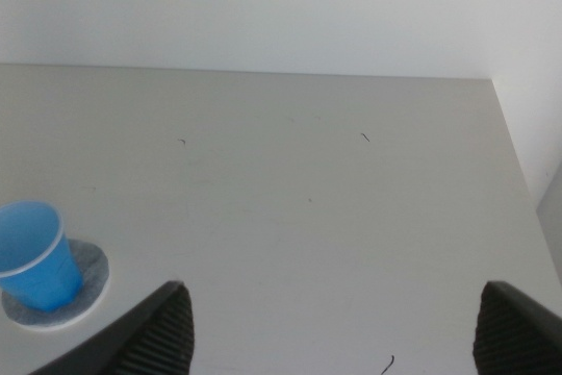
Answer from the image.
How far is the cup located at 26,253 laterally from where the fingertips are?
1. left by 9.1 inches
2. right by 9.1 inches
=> 1.
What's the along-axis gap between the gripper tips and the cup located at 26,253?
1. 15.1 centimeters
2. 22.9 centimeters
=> 2.
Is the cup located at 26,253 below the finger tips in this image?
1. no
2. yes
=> 1.
